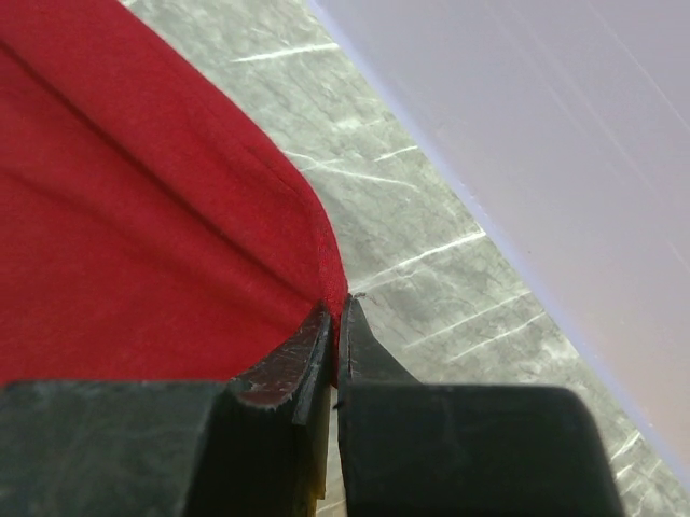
sensor-to-point at (654, 299) distance:
21 cm
lens-to-point at (98, 291) distance:
16 cm
depth of the point at (322, 255):
16 cm
the point at (633, 64) range from camera:
16 cm
estimated depth of the point at (109, 288):
16 cm
closest between the point at (314, 180) and the point at (139, 479):
the point at (139, 479)
est. distance the point at (109, 288) to the point at (654, 299):
25 cm
point-to-point distance the point at (633, 64)–the point at (98, 291):
22 cm
